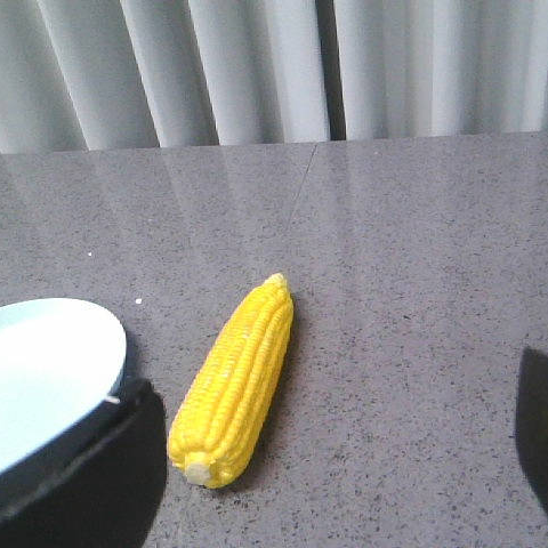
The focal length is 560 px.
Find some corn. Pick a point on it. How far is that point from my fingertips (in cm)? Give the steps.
Where the fingertips would meet: at (347, 415), depth ≈ 11.7 cm
Corn: at (220, 416), depth ≈ 31.5 cm
Forward = object depth - fingertip depth = 31.5 - 11.7 = 19.8 cm
Right of the fingertips ≈ -6.6 cm
Down from the fingertips ≈ 5.5 cm
Total distance = √(forward² + right² + down²) = √(19.8² + (-6.6)² + 5.5²) = 21.6 cm
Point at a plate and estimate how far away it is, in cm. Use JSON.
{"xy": [48, 356], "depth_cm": 44.0}
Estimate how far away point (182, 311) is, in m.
0.477
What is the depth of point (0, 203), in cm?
68.8
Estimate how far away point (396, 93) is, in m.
0.741
